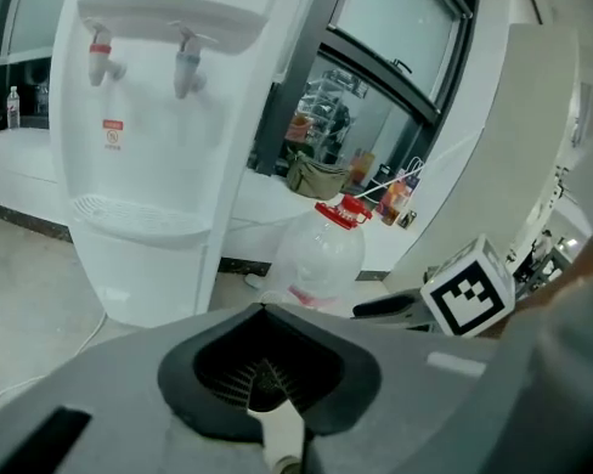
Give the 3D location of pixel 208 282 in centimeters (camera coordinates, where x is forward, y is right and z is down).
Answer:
(35.2, -18.1, 10.0)

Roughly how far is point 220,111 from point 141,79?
0.116 meters

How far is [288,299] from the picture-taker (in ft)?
1.882

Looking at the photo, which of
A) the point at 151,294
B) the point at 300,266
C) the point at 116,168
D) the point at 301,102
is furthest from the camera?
the point at 301,102

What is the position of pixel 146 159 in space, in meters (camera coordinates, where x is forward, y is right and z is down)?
(0.190, -0.209, -0.107)

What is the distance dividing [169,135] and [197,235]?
153mm

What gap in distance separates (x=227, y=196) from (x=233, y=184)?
2.1cm

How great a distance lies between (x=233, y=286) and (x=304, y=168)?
0.565m

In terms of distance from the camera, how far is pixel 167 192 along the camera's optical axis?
0.230 metres

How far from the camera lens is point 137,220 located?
0.207 m

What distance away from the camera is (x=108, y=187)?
7.38 inches

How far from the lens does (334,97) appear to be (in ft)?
2.745

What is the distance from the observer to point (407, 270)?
3.625ft

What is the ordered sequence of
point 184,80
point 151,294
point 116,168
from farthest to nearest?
point 151,294, point 116,168, point 184,80

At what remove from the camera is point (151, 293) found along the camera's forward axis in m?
0.332

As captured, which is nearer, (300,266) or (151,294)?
(151,294)

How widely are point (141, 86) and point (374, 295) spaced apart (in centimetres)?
130.3

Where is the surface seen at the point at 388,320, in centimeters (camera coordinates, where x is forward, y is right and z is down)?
(19.6, 10.4, 9.4)

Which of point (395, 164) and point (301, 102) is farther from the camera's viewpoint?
point (395, 164)

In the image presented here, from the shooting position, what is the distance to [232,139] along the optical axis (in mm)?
193

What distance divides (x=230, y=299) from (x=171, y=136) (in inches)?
25.05

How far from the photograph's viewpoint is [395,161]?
1.186 meters

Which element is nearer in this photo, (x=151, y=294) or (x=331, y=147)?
(x=151, y=294)
